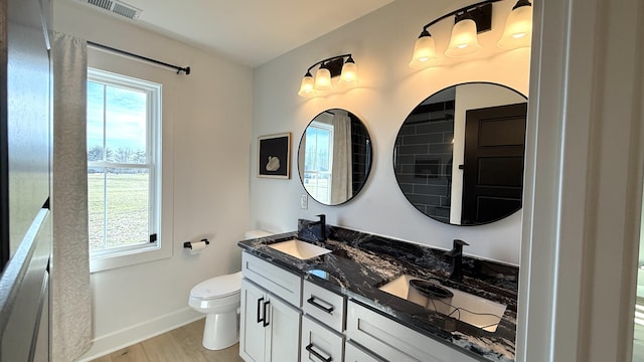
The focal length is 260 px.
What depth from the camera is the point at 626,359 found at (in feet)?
1.19

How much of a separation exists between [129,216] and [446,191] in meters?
2.32

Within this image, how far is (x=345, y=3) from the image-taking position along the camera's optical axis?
163 centimetres

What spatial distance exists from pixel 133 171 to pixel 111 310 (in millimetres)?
1057

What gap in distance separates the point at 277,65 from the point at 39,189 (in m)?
2.22

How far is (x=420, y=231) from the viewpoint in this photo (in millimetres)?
1504

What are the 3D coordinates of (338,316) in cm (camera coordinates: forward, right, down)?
(116, 7, 60)

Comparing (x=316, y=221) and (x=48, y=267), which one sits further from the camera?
(x=316, y=221)

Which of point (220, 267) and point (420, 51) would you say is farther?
point (220, 267)

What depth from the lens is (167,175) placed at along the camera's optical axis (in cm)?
216

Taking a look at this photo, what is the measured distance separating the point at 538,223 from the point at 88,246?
2.39 metres

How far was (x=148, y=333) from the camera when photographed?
83.6 inches

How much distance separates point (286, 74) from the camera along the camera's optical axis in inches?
91.7

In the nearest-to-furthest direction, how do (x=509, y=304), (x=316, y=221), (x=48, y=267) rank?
1. (x=48, y=267)
2. (x=509, y=304)
3. (x=316, y=221)

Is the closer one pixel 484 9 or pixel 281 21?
pixel 484 9

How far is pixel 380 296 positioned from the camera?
105 centimetres

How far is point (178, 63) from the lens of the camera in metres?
2.19

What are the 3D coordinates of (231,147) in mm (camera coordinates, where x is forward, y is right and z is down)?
(2566, -890, -333)

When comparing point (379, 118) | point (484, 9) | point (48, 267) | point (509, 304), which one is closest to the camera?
point (48, 267)

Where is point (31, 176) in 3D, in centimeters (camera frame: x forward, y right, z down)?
(40, -44, -1)

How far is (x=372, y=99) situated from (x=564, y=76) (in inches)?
54.3

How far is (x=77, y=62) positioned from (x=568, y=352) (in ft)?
8.32

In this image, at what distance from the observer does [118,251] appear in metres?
2.00
